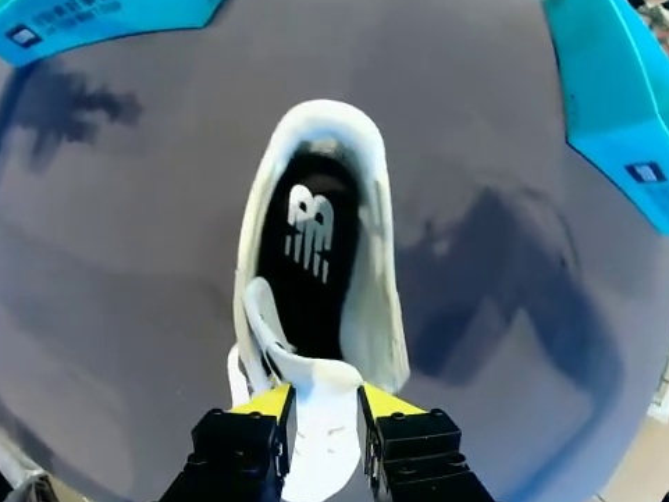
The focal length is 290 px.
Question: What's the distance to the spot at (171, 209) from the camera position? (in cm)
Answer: around 21.1 centimeters

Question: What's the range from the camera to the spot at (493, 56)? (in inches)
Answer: around 9.3 inches

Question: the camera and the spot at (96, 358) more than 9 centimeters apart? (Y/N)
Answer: Y

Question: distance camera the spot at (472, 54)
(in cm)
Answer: around 23.4 centimeters

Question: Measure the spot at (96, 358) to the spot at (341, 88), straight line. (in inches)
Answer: around 13.4 inches

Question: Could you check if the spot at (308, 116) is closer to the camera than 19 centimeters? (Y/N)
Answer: Y

